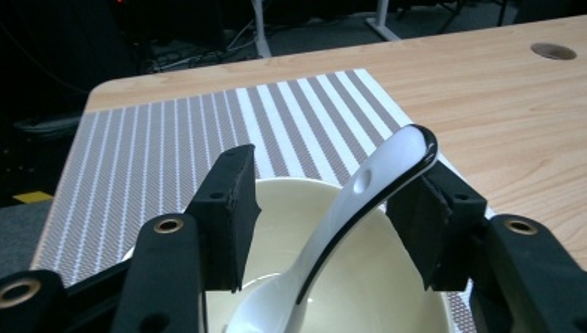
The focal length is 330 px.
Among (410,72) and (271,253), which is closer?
(271,253)

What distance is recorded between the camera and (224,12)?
6.601ft

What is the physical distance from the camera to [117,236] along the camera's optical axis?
0.22m

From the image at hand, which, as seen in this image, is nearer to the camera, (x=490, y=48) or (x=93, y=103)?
(x=93, y=103)

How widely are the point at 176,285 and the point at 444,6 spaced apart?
8.789 ft

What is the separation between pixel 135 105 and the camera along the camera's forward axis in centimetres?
33.8

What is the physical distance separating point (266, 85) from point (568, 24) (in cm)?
45.0

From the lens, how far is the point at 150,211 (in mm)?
235

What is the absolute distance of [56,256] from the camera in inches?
8.31

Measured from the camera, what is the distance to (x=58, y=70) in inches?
51.86

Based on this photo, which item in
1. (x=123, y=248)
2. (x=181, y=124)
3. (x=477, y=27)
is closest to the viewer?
(x=123, y=248)

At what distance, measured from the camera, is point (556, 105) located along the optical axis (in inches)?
12.47

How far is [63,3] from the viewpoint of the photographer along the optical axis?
1.19 m

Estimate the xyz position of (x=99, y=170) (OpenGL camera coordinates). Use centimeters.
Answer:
(-16.1, -0.4, -26.8)

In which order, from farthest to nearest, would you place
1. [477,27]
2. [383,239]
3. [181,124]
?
[477,27] > [181,124] > [383,239]

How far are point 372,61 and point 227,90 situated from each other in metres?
0.18

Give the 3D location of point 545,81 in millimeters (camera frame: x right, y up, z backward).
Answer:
(277, 93, -349)

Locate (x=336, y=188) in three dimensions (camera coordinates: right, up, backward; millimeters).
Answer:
(21, -11, -154)

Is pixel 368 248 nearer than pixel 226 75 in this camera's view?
Yes

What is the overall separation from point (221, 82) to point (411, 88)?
0.21 metres

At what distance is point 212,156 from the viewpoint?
277 mm

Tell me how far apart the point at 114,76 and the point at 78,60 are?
0.453 ft

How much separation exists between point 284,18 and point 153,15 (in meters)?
0.81
